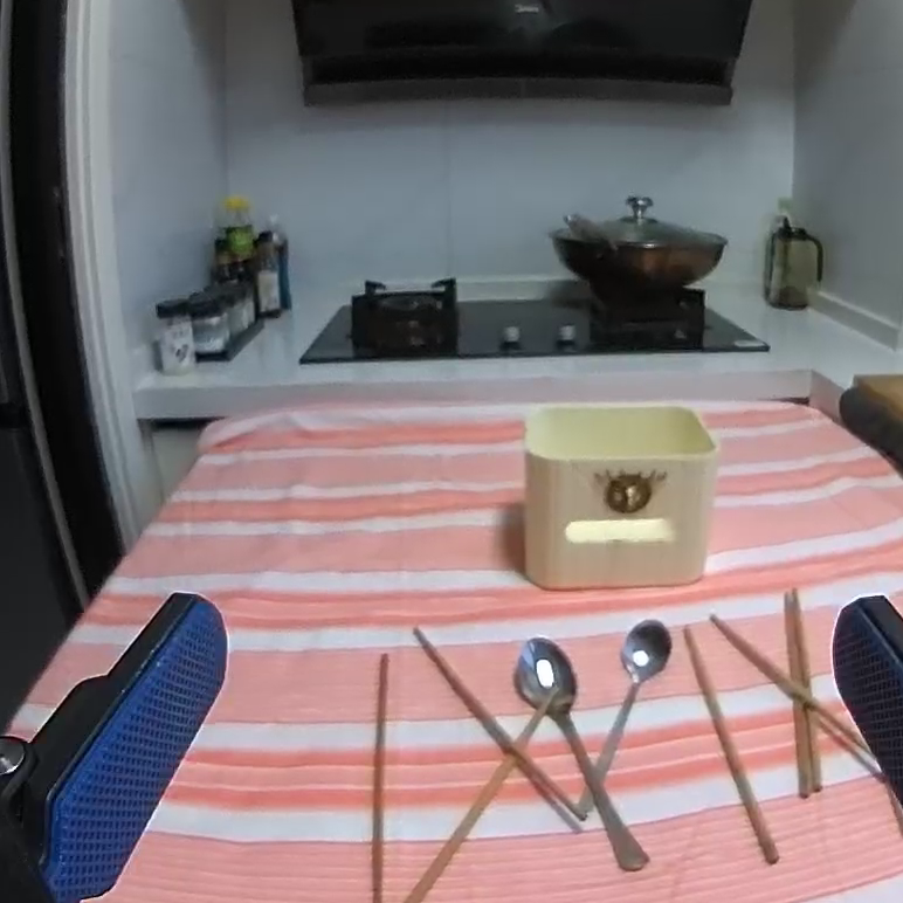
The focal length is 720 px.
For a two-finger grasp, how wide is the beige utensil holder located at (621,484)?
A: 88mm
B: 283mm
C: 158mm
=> C
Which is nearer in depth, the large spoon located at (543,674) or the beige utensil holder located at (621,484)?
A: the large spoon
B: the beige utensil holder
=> A
